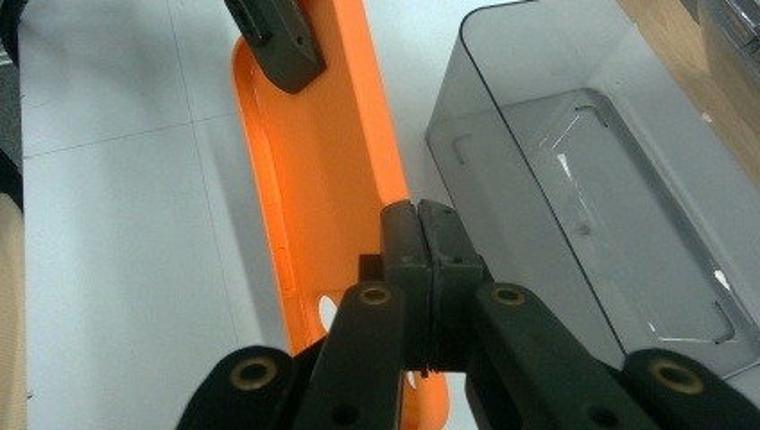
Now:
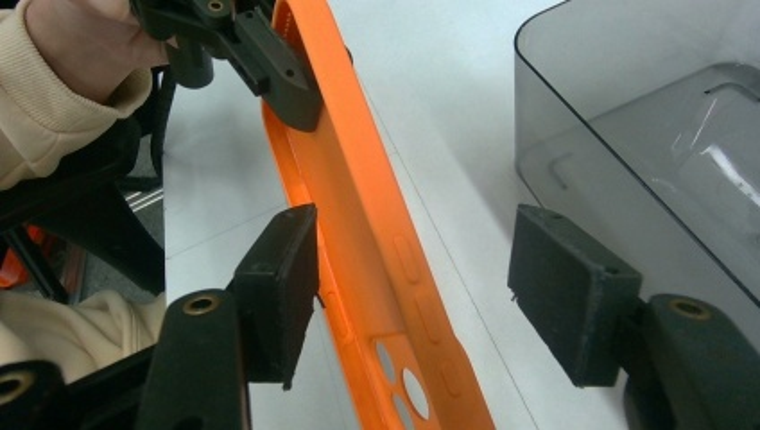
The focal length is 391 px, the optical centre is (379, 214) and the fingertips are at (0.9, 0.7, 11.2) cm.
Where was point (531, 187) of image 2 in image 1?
[435, 157]
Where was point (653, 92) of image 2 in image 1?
[540, 97]
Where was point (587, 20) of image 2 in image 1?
[516, 24]
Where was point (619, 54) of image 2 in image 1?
[528, 60]
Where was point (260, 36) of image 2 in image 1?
out of view
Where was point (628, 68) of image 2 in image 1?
[530, 73]
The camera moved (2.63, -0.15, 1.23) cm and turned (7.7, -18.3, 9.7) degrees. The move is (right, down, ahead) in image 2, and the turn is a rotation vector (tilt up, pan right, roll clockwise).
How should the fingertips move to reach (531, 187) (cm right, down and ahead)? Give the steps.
Match in image 1: (435, 157)
Lens distortion: small
Without the rotation = (435, 157) rotated by (-7.7, 18.3, -9.7) degrees = (564, 187)
Disparity in x = 564 − 531 = 33 px
Pixels from centre = 564 − 379 = 185 px
Depth = (focal length × move right − pixels from centre × move ahead) ÷ disparity = (391 × 2.63 − 185 × 1.23) ÷ 33 = (1028.33 − 227.55) ÷ 33 = 800.78 ÷ 33 = 24.3 cm
Right of the camera = (x − centre x) × depth ÷ focal length = (531 − 379) × 24.3 ÷ 391 = 9.4 cm
Down from the camera = (y − centre y) × depth ÷ focal length = (187 − 214) × 24.3 ÷ 391 = -1.7 cm
Offset = (right, down, depth) − fingertips = (9.4, -1.7, 24.3) − (0.9, 0.7, 11.2) = (8.5, -2.4, 13.1) cm
If I closed now, would that point be between the fingertips? no
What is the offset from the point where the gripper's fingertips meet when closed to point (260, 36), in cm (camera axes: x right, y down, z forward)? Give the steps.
Match in image 1: out of view, so can't triangulate
Depth by eye ≈ 12.6 cm
Right of the camera = (x − centre x) × depth ÷ focal length = (260 − 379) × 12.6 ÷ 391 = -3.8 cm
Down from the camera = (y − centre y) × depth ÷ focal length = (36 − 214) × 12.6 ÷ 391 = -5.7 cm
Offset = (right, down, depth) − fingertips = (-3.8, -5.7, 12.6) − (0.9, 0.7, 11.2) = (-4.7, -6.4, 1.4) cm
If I closed now, would that point be between the fingertips? no
